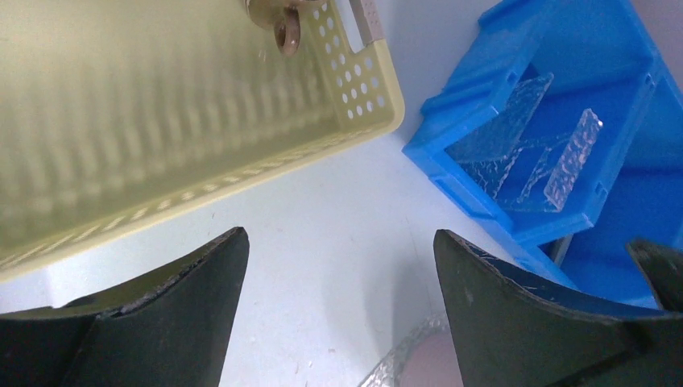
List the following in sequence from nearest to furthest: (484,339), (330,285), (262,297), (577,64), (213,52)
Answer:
(484,339)
(213,52)
(262,297)
(330,285)
(577,64)

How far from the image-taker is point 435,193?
0.377m

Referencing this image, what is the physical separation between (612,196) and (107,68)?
57.8cm

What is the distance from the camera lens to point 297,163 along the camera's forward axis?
0.739 feet

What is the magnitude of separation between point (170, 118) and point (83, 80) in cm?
5.9

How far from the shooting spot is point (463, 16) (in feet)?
1.278

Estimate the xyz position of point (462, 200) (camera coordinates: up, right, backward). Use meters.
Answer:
(-0.006, 0.120, -0.349)

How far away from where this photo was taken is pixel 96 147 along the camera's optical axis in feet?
0.804

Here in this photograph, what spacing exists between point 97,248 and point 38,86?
0.116 metres

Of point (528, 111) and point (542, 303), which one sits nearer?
point (542, 303)

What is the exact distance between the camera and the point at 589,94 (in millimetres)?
385

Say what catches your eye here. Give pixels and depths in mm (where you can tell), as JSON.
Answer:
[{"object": "yellow basket", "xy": [161, 121], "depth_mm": 263}, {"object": "blue bin", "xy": [548, 97]}]

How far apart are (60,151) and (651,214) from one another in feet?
1.940

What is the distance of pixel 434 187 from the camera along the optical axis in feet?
1.235

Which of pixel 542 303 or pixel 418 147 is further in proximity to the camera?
pixel 418 147

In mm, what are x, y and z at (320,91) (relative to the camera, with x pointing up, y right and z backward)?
(93, -22, -316)

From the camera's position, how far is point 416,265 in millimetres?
368

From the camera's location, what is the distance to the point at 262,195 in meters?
0.299
